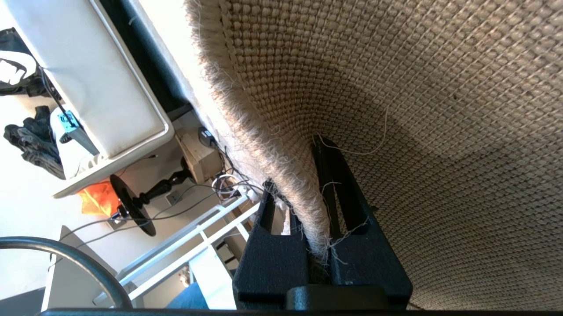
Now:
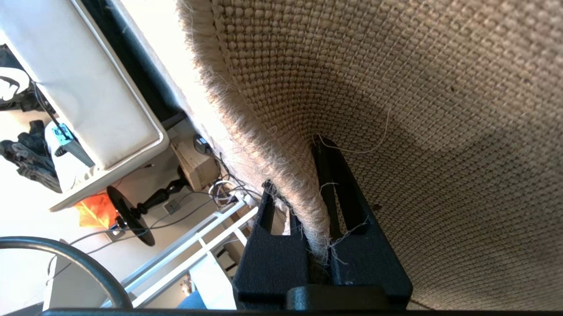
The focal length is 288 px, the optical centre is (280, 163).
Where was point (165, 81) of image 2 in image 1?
[172, 72]
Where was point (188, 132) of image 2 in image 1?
[193, 124]
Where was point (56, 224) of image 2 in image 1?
[58, 210]
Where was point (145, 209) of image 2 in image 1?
[148, 199]
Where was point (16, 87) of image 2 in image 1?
[23, 71]
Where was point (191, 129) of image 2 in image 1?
[197, 121]
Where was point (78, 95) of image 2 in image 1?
[85, 82]
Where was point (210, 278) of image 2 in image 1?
[210, 270]
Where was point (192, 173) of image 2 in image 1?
[196, 165]
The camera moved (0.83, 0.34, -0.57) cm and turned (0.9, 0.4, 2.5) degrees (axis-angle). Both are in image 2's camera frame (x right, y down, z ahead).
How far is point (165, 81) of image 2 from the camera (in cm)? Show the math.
In image 1: (172, 72)
Lens distortion: small
Without the rotation = (172, 72) rotated by (-0.9, -0.4, -2.5) degrees = (166, 82)
Shift in x = 166 - 165 = 1 px, too small to triangulate
Estimated depth ≈ 128.5 cm
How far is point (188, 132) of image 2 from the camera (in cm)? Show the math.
In image 1: (193, 124)
Lens distortion: small
Without the rotation = (193, 124) rotated by (-0.9, -0.4, -2.5) degrees = (189, 132)
Shift in x = 189 - 188 = 1 px, too small to triangulate
Estimated depth ≈ 136.9 cm
